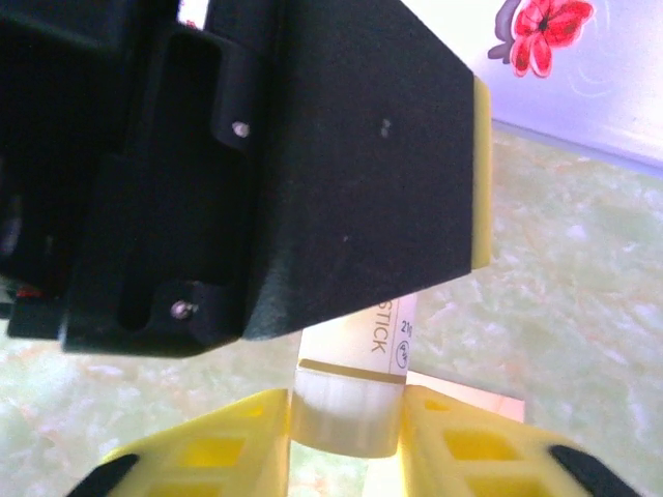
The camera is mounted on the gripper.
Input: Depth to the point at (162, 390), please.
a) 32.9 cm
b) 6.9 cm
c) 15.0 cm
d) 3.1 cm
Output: a
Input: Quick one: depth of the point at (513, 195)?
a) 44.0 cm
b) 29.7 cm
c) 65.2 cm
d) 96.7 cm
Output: a
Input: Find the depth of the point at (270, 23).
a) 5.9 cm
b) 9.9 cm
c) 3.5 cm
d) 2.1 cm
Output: a
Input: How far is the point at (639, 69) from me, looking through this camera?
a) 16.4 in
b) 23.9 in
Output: a
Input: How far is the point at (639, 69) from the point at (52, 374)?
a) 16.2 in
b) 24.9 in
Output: b
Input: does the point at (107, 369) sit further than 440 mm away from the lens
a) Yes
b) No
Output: b
